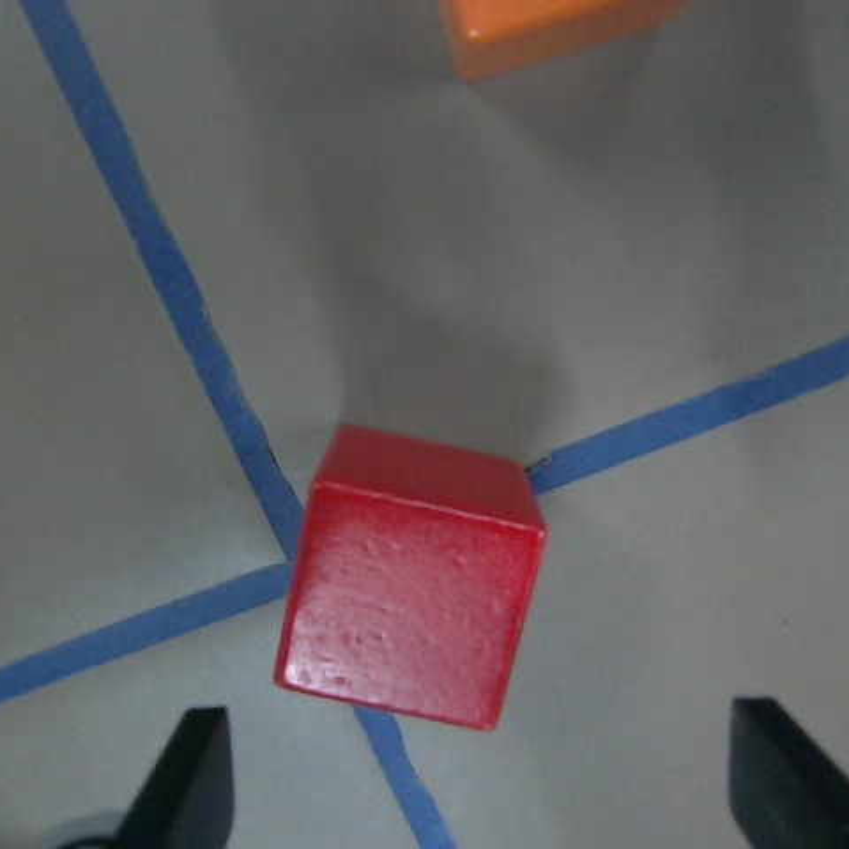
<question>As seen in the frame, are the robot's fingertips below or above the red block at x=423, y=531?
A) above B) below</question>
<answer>B</answer>
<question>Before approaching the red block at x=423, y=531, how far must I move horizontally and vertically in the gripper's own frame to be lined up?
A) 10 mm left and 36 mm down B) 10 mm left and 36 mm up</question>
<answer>B</answer>
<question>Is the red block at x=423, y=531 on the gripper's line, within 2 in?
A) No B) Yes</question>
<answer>B</answer>
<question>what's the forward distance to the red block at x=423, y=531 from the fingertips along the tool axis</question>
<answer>11 mm</answer>
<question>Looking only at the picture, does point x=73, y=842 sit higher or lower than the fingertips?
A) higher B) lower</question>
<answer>B</answer>
